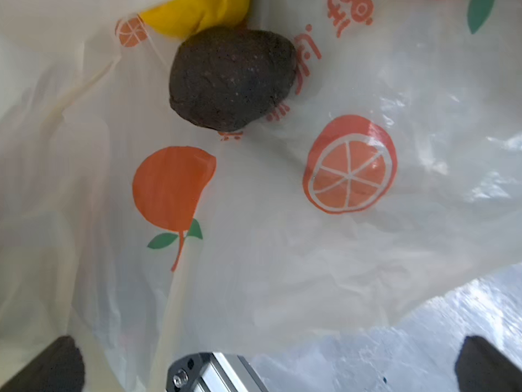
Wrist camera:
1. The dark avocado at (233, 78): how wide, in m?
0.072
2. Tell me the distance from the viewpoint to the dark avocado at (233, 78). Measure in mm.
201
